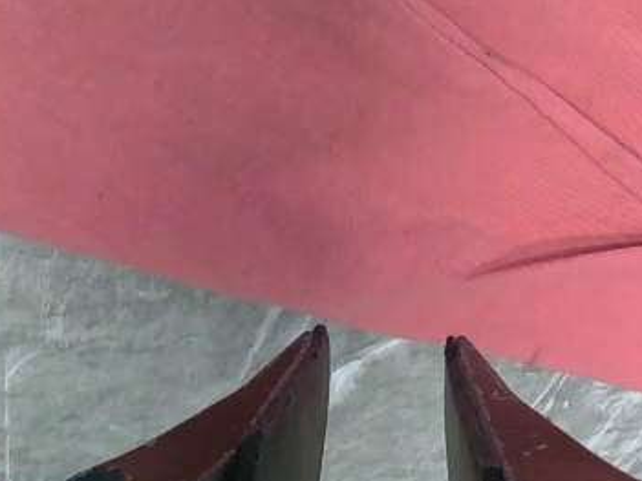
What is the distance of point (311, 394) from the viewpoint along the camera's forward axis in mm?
119

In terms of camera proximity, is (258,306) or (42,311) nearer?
(42,311)

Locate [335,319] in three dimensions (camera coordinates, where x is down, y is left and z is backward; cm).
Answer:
(2.9, -0.6, -26.1)

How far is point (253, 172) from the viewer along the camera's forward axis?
23.0 centimetres

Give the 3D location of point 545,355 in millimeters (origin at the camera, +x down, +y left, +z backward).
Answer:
(51, -99, -306)

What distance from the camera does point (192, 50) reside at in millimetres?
210

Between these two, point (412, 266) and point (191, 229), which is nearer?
point (191, 229)

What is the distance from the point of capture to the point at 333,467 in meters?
0.287

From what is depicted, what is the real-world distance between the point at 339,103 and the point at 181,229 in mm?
63

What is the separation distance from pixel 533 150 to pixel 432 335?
8.1 cm

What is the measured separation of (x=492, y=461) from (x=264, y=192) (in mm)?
162

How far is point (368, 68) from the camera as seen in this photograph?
0.752ft

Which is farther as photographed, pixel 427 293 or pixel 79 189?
pixel 427 293

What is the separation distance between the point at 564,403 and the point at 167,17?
0.786 ft

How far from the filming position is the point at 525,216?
0.269m

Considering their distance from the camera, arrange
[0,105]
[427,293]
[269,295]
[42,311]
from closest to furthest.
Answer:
1. [0,105]
2. [42,311]
3. [269,295]
4. [427,293]

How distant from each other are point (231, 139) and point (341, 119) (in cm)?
3.6

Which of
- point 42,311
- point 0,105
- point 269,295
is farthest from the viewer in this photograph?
point 269,295

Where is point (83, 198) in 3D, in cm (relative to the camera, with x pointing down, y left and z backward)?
(-1.2, 6.7, -21.5)

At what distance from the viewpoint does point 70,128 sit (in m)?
0.207

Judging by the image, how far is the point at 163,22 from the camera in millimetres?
205

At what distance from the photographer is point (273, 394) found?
0.107m

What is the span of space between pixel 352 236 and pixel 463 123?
0.055m
